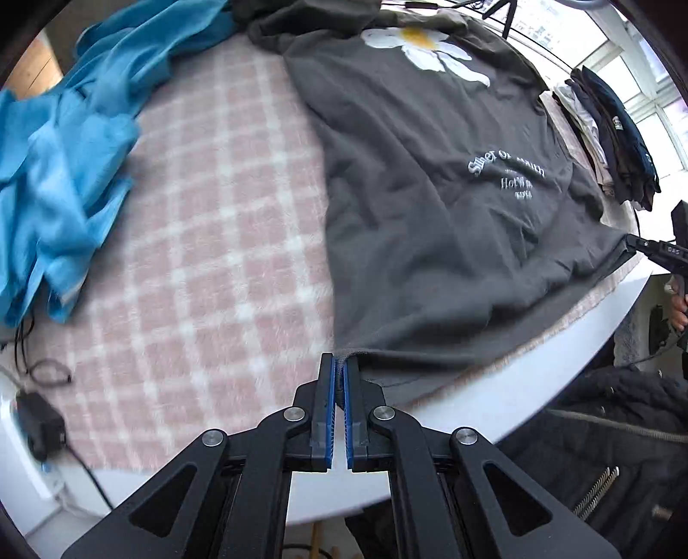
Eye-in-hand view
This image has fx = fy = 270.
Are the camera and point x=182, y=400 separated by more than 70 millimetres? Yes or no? Yes.
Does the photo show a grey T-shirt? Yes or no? Yes.
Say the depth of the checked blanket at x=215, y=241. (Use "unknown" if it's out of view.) 169 millimetres.
